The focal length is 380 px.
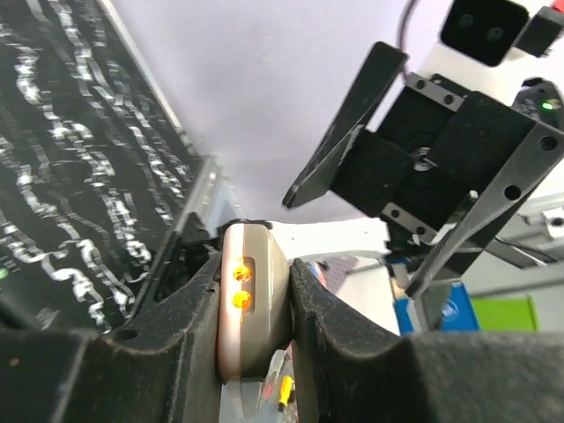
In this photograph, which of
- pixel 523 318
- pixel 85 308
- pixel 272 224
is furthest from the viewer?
pixel 523 318

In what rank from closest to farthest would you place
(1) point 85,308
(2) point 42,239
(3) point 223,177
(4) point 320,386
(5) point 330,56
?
(4) point 320,386, (2) point 42,239, (1) point 85,308, (5) point 330,56, (3) point 223,177

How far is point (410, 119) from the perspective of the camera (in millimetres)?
257

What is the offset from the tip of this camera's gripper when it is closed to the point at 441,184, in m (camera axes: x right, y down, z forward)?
(0.113, -0.037, 0.103)

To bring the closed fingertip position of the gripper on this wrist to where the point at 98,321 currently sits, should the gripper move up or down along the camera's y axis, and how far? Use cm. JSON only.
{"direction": "down", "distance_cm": 10.4}

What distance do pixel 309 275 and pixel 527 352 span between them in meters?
0.086

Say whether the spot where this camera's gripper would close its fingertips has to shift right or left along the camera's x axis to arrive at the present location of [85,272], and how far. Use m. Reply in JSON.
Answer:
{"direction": "left", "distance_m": 0.211}

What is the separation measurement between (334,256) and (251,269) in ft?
1.565

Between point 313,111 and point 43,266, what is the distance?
0.535 meters

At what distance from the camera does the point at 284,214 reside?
0.922 metres

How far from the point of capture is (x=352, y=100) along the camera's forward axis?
23.3cm

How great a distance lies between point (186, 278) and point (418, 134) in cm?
44.0

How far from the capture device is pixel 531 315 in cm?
261.1

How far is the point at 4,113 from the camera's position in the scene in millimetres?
366

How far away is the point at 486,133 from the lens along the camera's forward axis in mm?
229

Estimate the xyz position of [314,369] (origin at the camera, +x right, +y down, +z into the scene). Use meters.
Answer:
(0.006, 0.029, 0.070)

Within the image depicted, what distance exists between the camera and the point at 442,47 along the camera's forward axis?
24.7cm

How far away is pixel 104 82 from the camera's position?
530 mm

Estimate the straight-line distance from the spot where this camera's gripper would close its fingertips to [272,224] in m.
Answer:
0.429

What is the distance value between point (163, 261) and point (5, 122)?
0.890 feet

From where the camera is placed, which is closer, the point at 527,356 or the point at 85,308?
the point at 527,356

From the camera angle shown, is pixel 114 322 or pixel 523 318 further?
pixel 523 318

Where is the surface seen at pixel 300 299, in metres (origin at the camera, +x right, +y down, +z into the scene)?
(0.005, 0.023, 0.099)

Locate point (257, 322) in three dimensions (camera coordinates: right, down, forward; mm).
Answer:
(-7, 31, 107)

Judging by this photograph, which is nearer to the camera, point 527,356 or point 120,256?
point 527,356

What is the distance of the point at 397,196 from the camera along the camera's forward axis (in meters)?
0.263

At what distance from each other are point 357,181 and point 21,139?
344 millimetres
